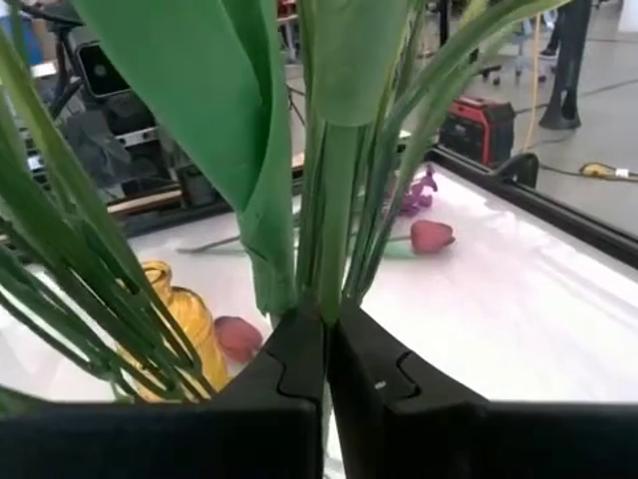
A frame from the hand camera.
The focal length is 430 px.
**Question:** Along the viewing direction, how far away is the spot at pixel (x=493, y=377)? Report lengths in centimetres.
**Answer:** 32.4 centimeters.

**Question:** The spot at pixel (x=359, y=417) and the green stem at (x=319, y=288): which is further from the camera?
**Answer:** The green stem at (x=319, y=288).

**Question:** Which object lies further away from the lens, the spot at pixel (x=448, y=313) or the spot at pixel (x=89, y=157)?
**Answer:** The spot at pixel (x=448, y=313).

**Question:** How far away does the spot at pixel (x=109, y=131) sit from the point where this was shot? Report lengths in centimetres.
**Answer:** 33.3 centimeters.

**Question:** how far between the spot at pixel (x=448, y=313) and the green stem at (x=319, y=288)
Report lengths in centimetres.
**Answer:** 31.5 centimeters.

